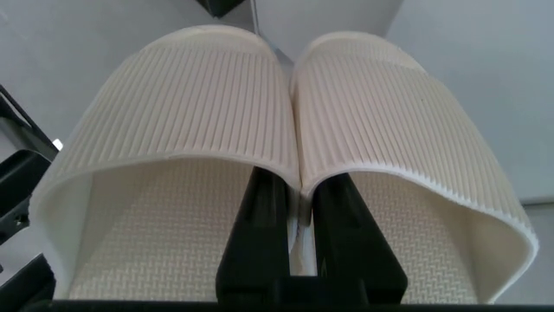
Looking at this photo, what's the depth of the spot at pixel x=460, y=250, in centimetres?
Estimated at 14.0 centimetres.
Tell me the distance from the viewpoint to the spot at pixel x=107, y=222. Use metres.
About 0.134 metres from the camera.
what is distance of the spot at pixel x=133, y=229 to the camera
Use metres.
0.138 metres or so.
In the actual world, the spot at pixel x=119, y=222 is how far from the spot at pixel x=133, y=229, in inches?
Looks like 0.3 inches.
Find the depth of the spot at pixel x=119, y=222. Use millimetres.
Maybe 137 millimetres.
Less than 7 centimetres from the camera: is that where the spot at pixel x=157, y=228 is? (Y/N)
N.
